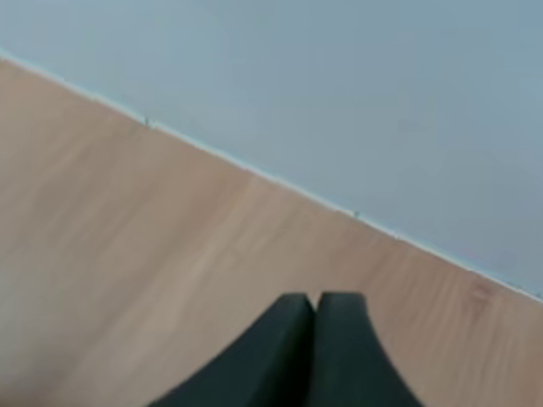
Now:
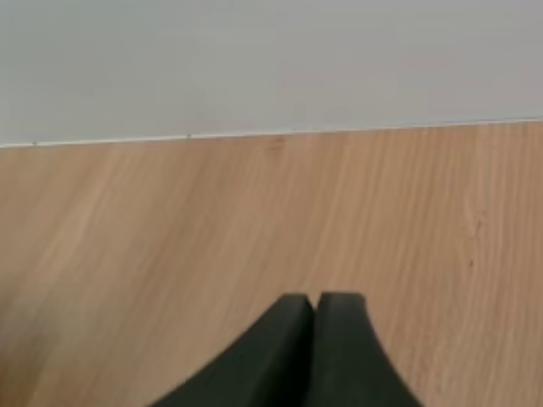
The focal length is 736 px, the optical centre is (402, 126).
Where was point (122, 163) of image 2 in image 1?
[256, 213]
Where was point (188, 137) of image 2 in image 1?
[355, 214]
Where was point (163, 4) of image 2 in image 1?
[431, 86]
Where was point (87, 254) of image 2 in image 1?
[183, 350]
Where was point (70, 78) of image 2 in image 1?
[236, 90]
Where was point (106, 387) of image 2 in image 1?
out of view
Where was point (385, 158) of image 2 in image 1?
out of view
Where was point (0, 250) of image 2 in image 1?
[68, 278]
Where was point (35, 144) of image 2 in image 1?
[147, 122]
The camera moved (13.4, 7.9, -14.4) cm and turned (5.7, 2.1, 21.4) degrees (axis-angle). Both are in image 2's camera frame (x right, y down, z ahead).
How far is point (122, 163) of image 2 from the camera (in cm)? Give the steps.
Match in image 1: (256, 213)
Lens distortion: small
With the camera's turn undone = (256, 213) rotated by (-5.7, -2.1, -21.4) degrees = (282, 342)
Disparity in y = 342 - 163 = 179 px
Pixels from centre = 342 - 126 = 216 px
Depth = (focal length · move down - pixels from centre · move ahead) / disparity = (736 · 7.9 - 216 · (-14.4)) / 179 = (5814.4 - (-3110.4)) / 179 = 8924.8 / 179 = 49.9 cm
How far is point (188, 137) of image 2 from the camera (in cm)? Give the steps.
Match in image 1: (355, 214)
Lens distortion: small
With the camera's turn undone = (355, 214) rotated by (-5.7, -2.1, -21.4) degrees = (377, 304)
Disparity in x = 377 - 188 = 189 px
Pixels from centre = 377 - 402 = -25 px
Depth = (focal length · move right - pixels from centre · move ahead) / disparity = (736 · 13.4 - (-25) · (-14.4)) / 189 = (9862.4 - 360) / 189 = 9502.4 / 189 = 50.3 cm
